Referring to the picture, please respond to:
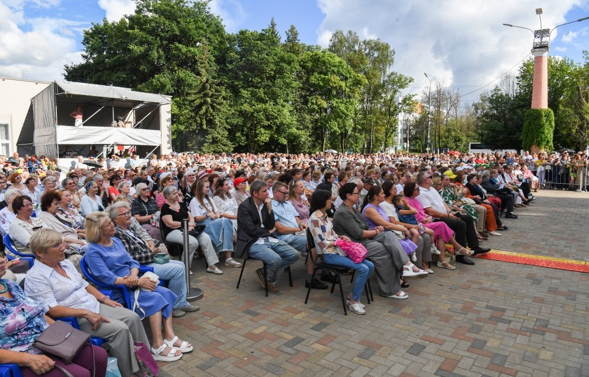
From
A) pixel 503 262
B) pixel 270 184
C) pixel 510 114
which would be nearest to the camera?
pixel 503 262

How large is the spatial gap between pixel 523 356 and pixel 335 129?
129ft

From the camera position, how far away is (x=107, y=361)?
2908 millimetres

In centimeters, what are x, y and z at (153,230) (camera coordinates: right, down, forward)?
(-225, 67, 636)

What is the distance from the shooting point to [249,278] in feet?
19.2

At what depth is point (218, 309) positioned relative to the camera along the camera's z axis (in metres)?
4.68

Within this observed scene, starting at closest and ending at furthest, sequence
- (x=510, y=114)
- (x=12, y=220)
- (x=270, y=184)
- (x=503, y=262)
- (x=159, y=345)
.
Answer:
1. (x=159, y=345)
2. (x=12, y=220)
3. (x=503, y=262)
4. (x=270, y=184)
5. (x=510, y=114)

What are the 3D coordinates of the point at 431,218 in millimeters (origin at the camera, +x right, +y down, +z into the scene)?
(2244, 491, 6539)

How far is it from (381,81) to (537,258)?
148 ft

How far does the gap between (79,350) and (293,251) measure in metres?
3.02

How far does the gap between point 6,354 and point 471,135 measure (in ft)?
229

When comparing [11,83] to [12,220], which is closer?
[12,220]

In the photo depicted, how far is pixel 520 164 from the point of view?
18.3 metres

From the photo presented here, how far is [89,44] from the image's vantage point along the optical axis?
35750mm

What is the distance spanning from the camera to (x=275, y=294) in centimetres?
522

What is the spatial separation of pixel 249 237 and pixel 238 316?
1106 mm

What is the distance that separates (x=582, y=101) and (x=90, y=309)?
46315mm

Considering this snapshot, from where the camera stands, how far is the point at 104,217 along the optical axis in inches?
143

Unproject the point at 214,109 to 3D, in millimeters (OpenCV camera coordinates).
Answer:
(-6665, -6545, 33062)

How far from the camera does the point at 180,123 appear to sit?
31812 mm

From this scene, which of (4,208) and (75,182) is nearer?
(4,208)

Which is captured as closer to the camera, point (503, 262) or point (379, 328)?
point (379, 328)

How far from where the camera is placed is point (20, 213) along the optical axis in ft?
15.6
